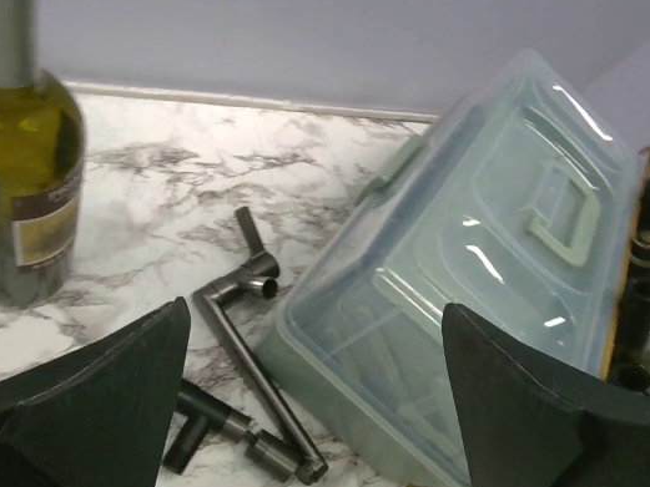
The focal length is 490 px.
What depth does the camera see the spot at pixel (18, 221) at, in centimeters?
27.3 cm.
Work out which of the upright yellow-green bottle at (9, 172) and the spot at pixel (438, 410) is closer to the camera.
The upright yellow-green bottle at (9, 172).
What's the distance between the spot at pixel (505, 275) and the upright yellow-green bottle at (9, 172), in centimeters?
30.1 cm.
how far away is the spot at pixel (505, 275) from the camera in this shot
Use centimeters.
33.4 cm.
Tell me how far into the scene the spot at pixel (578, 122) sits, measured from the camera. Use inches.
19.6 in.
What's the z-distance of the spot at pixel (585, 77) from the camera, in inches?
32.6 in.
